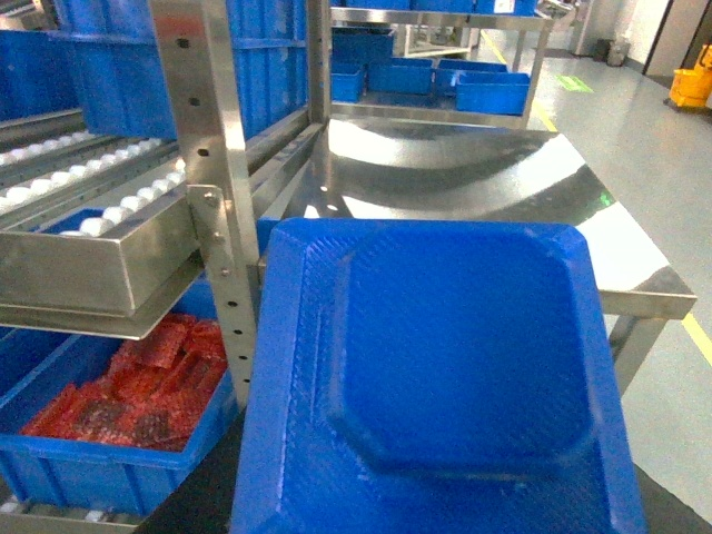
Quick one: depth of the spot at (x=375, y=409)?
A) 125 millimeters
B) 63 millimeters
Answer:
B) 63 millimeters
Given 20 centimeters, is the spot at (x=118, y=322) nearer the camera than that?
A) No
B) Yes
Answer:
A) No
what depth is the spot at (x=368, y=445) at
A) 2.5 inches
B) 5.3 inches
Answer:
A) 2.5 inches
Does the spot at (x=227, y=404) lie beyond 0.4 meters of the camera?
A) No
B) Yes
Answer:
B) Yes
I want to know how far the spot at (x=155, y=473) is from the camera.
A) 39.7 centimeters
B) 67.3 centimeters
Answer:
B) 67.3 centimeters
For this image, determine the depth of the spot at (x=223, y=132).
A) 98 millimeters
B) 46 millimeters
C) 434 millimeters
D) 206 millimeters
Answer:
C) 434 millimeters
